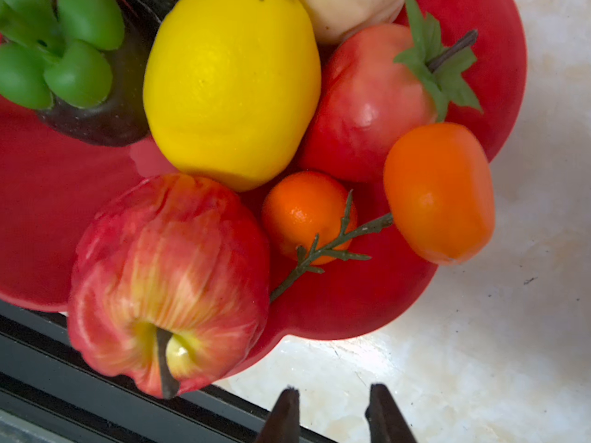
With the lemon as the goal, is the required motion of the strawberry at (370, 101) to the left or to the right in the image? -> left
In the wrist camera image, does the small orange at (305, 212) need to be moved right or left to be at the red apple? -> left
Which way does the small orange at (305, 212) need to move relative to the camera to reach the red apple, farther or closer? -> closer
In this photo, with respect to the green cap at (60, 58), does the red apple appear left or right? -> right
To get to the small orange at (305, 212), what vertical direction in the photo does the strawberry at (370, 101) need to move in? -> down
